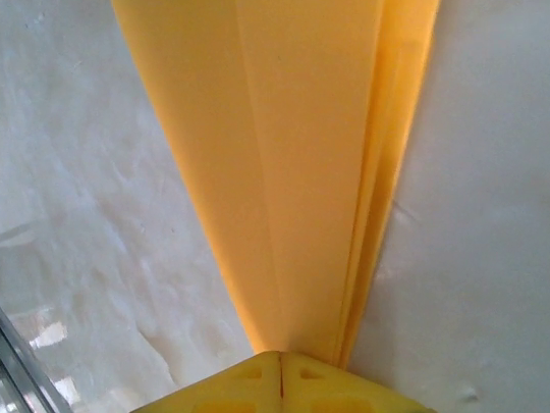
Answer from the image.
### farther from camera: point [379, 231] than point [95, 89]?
No

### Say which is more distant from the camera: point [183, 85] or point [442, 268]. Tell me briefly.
That would be point [183, 85].

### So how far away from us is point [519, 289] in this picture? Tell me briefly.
The camera is 0.060 m from point [519, 289].

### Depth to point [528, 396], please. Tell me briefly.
Close to 0.061 m.

